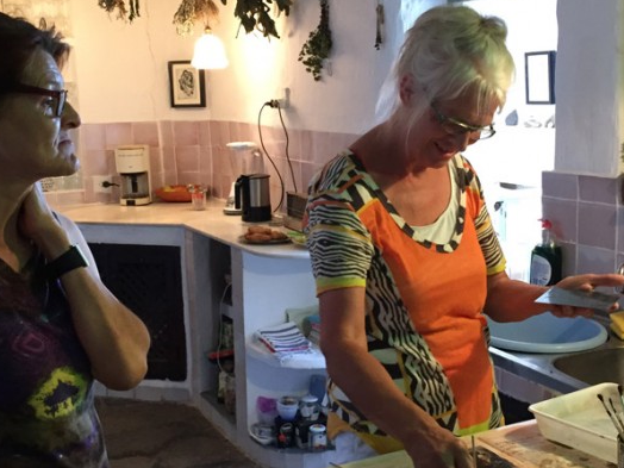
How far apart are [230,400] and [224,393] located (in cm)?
7

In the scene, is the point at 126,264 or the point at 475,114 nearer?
the point at 475,114

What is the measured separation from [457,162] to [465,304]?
0.31 metres

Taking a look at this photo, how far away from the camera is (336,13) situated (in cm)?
366

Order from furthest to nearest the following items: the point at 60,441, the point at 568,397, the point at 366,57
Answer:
the point at 366,57
the point at 568,397
the point at 60,441

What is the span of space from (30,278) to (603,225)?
1.67 meters

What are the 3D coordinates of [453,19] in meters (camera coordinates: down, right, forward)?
(-0.38, 0.25, 1.50)

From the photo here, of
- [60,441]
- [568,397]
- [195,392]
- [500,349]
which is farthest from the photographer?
[195,392]

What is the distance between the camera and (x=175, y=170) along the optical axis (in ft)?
16.2

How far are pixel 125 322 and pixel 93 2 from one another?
3700 millimetres

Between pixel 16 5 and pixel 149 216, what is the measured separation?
1.35 meters

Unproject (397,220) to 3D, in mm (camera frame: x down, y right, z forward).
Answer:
(-23, 151, 1486)

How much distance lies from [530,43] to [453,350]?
2.05m

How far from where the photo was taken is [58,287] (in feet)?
4.18

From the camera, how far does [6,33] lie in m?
1.20

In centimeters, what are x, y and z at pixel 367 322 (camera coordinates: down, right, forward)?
(15, 10, 146)

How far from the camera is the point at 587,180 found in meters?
2.39

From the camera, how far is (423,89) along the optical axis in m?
1.52

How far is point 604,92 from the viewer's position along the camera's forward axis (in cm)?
231

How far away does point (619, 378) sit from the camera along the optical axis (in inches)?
83.6

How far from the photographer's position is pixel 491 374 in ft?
5.21

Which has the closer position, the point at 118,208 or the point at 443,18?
the point at 443,18
